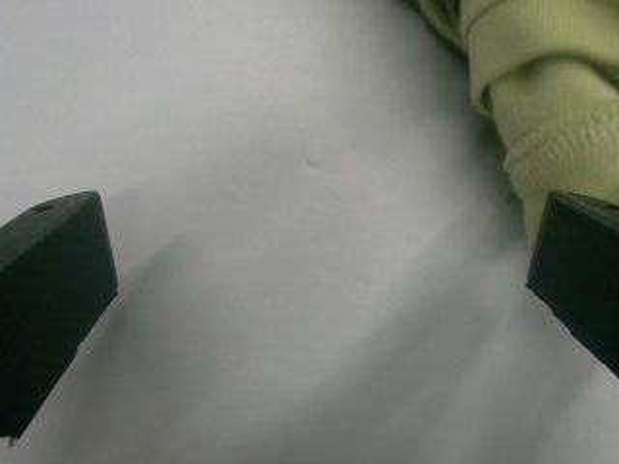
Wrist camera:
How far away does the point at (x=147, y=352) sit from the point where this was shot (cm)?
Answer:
9.5 cm
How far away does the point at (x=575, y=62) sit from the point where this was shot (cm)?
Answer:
9.3 cm
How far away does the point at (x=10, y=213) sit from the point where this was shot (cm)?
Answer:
10.1 cm
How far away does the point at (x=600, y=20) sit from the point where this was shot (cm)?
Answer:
9.1 cm
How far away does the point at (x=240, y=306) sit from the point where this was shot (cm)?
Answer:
10.0 cm
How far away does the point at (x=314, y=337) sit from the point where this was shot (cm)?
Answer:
10.0 cm
